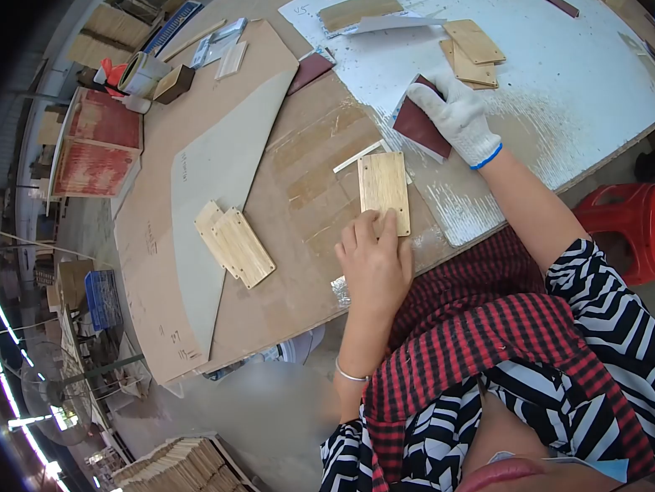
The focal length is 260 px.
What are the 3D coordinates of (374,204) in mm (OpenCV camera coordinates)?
(64, -57, 345)

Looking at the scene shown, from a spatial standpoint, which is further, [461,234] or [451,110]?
[461,234]

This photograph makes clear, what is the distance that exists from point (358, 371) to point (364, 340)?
0.04 metres

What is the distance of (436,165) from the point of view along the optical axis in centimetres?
31.8

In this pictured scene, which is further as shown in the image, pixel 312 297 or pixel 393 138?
pixel 312 297

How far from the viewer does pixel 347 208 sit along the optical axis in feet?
1.21

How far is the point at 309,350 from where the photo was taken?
932mm

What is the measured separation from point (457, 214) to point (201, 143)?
20.42 inches

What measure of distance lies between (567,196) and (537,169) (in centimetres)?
98.4

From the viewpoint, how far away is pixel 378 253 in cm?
28.5

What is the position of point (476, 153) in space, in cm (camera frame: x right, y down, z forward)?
(17.0, -11.2, 25.1)

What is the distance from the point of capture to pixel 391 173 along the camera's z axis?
13.22 inches

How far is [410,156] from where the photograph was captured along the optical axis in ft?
1.09

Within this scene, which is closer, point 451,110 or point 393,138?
point 451,110

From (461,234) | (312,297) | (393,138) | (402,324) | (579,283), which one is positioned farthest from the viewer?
(402,324)

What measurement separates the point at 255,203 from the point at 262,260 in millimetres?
100

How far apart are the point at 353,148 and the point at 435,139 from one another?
0.13 meters

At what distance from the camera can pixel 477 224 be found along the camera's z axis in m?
0.30

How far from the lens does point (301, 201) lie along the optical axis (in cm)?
39.5

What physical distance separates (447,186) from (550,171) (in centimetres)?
16.6

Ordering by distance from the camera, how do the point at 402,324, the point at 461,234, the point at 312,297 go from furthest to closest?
the point at 402,324 → the point at 312,297 → the point at 461,234

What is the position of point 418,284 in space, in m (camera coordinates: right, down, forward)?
(0.176, 0.075, 0.474)

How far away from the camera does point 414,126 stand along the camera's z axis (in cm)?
27.1
